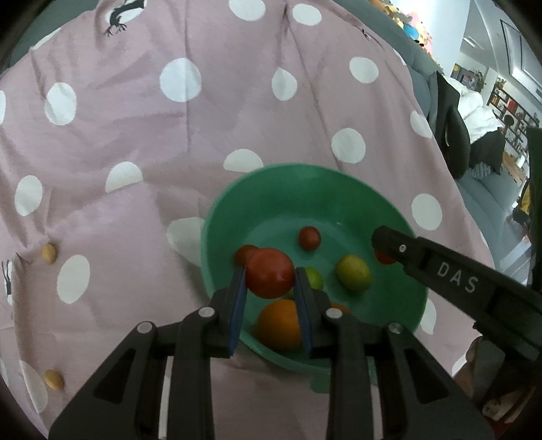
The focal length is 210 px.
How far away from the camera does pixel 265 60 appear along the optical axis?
0.940ft

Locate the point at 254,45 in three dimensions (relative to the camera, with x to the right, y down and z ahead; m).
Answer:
(-0.028, -0.295, 0.256)

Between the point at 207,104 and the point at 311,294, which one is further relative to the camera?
the point at 207,104

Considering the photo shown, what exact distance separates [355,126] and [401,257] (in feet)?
1.064

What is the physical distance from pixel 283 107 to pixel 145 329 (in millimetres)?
402

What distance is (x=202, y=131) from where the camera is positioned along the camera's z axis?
1.013 feet

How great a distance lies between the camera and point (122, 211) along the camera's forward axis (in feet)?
0.744

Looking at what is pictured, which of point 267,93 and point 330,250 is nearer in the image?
point 330,250

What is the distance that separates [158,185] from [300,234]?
19.7cm

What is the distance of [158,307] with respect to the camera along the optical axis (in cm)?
16.9

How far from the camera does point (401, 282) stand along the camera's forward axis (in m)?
0.184

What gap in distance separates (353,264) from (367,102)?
32.7 centimetres

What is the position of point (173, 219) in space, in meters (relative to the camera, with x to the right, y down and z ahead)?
(-0.111, -0.002, 0.219)

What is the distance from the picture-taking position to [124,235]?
0.215 meters

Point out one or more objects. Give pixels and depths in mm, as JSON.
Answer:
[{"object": "small red fruit", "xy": [309, 237], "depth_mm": 235}, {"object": "green bowl", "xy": [234, 200], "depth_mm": 189}, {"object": "yellow-green fruit", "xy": [353, 273], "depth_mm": 202}, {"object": "orange", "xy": [279, 325], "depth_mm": 149}, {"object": "pink cloth", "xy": [135, 135], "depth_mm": 250}]

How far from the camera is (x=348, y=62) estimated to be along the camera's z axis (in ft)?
1.040

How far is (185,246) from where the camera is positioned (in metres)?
0.199

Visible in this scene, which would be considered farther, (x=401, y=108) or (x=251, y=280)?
(x=401, y=108)
